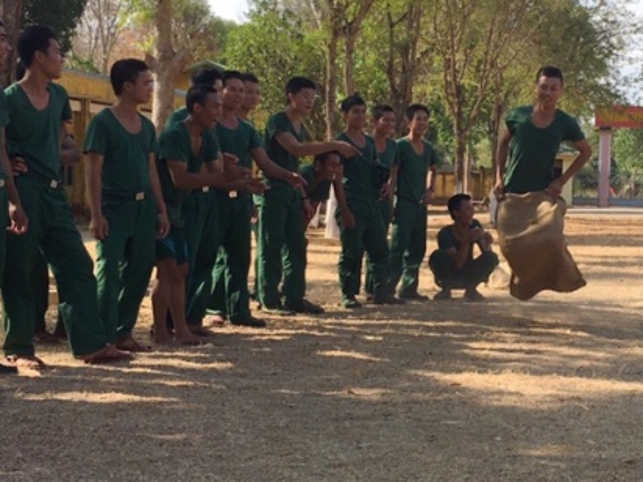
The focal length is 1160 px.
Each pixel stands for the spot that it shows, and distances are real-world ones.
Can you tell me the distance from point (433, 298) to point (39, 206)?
17.8ft

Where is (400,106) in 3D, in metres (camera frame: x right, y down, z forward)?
(1.56, -2.66, 22.87)

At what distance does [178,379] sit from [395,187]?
473 cm

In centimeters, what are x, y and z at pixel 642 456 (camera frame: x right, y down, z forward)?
(136, 92, 485)

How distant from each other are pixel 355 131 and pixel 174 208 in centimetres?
261

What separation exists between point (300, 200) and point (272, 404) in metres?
4.01

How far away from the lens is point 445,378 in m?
6.86

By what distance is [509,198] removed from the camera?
868 centimetres

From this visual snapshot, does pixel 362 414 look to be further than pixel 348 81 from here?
No

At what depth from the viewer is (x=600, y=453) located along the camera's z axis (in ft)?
16.1

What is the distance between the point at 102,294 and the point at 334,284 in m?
5.80

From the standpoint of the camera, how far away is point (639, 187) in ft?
207

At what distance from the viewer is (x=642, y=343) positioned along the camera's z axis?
8298 millimetres

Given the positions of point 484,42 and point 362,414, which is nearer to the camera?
point 362,414

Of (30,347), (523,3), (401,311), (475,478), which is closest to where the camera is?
(475,478)

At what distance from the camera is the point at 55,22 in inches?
1215

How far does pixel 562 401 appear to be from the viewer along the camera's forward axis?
6.07 meters

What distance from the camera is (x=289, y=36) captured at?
30377mm

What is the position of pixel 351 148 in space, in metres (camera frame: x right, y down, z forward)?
(0.26, -0.78, 9.83)

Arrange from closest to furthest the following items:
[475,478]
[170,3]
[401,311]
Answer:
1. [475,478]
2. [401,311]
3. [170,3]

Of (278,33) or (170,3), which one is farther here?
(278,33)

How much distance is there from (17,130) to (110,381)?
154cm

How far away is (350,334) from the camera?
8.80 m
